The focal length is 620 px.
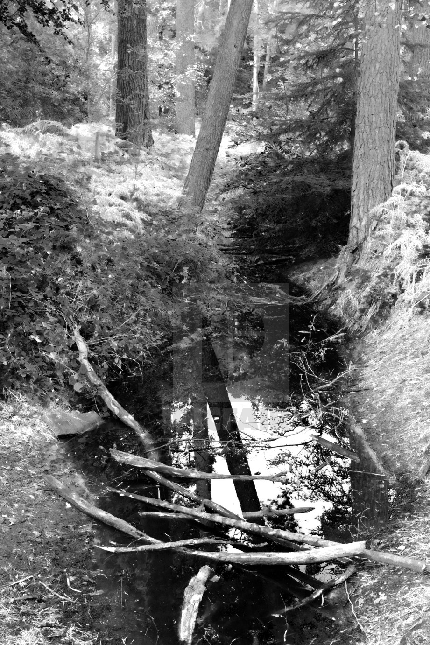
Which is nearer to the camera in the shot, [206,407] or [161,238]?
[206,407]

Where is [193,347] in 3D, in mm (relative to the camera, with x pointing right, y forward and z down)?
(-308, 8803, 360)

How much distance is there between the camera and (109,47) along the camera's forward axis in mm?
26511

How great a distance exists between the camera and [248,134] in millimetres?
14259

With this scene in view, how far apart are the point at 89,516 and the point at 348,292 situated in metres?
5.62

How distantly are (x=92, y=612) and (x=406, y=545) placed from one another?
7.24ft

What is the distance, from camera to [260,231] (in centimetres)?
1314

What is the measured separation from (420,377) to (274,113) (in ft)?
22.7

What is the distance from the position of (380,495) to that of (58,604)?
8.94ft

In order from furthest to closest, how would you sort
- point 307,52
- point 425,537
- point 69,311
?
point 307,52 → point 69,311 → point 425,537

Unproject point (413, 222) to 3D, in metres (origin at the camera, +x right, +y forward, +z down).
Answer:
(2.81, 8.79, -1.42)

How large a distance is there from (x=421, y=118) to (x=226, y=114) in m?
3.48

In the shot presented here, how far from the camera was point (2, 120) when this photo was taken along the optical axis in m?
12.6

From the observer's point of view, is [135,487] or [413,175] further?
[413,175]

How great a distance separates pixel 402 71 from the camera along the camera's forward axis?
11427 mm

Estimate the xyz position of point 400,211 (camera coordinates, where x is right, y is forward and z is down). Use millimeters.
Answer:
(2656, 8908, -1594)

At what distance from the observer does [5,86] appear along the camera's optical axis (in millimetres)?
12648

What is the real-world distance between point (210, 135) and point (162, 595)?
8.95 metres

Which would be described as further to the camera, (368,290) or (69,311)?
(368,290)

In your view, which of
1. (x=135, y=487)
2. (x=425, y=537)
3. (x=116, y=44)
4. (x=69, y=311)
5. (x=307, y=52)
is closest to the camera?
(x=425, y=537)

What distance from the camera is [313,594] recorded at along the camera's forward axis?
13.4 feet

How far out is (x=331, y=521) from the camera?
16.3 ft

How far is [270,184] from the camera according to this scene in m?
11.3
